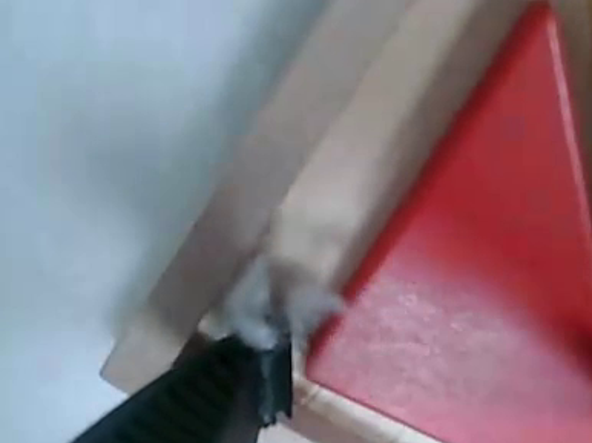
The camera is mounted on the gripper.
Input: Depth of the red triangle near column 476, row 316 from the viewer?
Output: 0.120 meters.
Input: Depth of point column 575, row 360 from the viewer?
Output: 0.123 meters.
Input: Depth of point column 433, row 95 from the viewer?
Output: 0.106 meters.
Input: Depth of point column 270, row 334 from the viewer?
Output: 0.123 meters.
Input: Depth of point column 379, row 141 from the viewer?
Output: 0.110 meters.
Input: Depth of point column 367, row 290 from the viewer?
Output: 0.120 meters.
